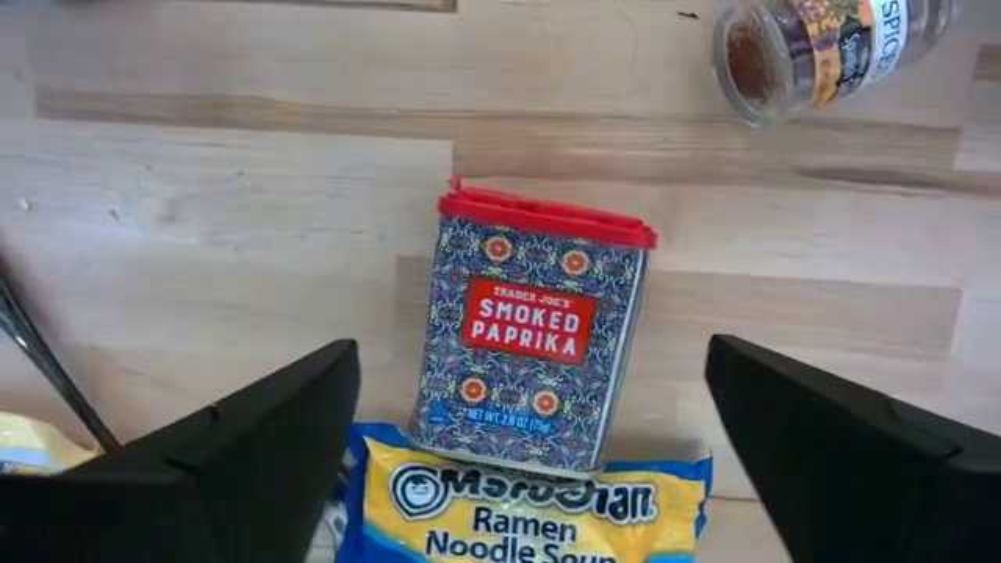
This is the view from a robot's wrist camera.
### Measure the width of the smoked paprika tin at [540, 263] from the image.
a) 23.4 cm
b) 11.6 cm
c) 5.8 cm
c

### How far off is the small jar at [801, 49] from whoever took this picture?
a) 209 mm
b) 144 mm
b

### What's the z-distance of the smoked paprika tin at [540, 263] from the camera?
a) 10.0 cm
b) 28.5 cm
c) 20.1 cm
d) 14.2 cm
d

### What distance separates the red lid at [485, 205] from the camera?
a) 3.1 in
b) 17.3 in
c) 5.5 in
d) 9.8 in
c

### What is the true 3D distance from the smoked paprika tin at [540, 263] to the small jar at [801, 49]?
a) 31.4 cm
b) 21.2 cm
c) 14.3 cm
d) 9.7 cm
d

